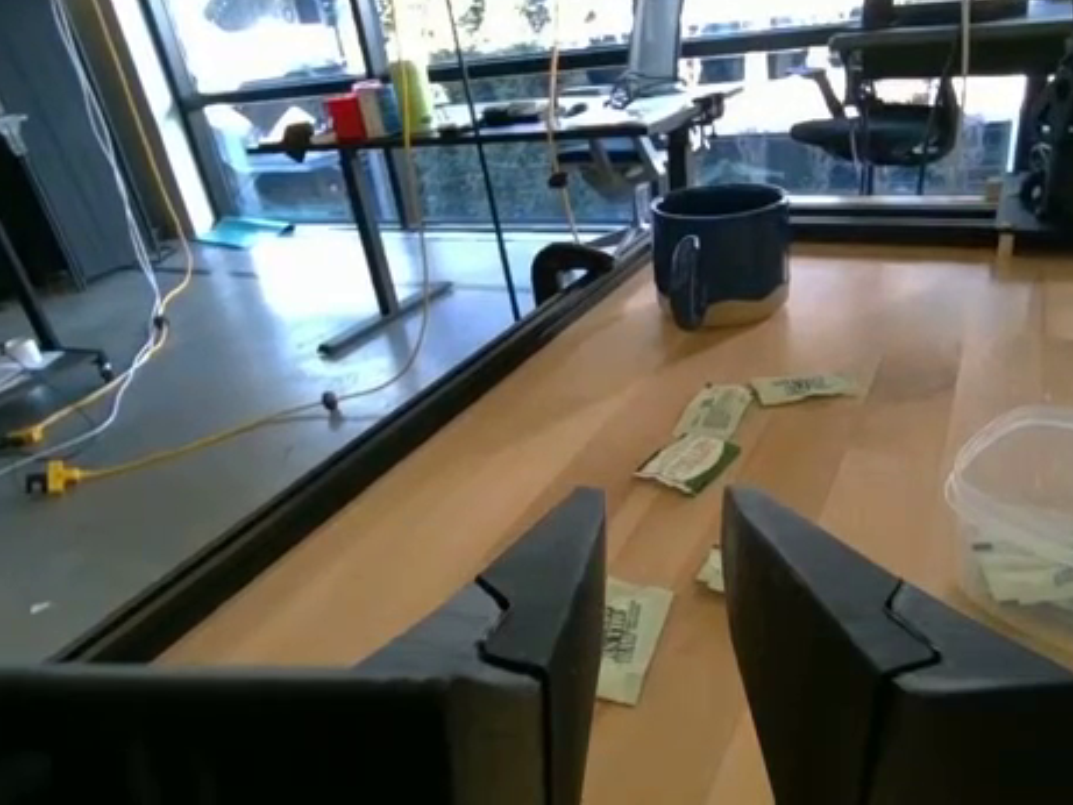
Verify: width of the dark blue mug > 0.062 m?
yes
